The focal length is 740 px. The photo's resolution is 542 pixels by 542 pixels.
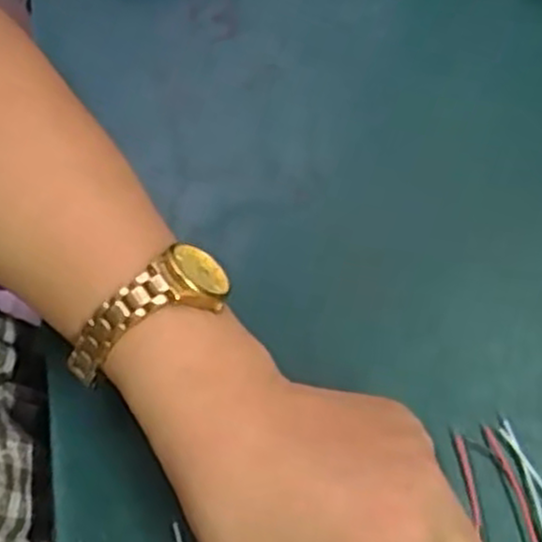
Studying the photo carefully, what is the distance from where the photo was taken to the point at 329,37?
364 mm

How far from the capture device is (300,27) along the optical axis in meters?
0.367

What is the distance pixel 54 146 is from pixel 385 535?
18.0 cm

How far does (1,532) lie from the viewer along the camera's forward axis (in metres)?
0.295

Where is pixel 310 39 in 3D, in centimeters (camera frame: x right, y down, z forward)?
(2.0, -11.6, 36.4)

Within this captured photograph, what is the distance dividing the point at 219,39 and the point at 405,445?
225 millimetres

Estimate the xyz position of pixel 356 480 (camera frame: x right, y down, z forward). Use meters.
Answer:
(0.026, 0.062, 0.225)

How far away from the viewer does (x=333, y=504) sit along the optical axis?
220 mm

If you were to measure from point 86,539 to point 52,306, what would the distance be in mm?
89

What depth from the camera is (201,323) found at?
259mm

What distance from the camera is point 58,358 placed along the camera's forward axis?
11.60 inches

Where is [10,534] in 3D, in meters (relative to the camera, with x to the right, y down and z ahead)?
(-0.103, 0.103, 0.303)

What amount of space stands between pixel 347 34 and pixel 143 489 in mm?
233

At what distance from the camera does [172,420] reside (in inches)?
9.43

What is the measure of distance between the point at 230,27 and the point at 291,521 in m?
0.249

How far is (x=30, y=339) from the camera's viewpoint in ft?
1.273

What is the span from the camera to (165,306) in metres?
0.255
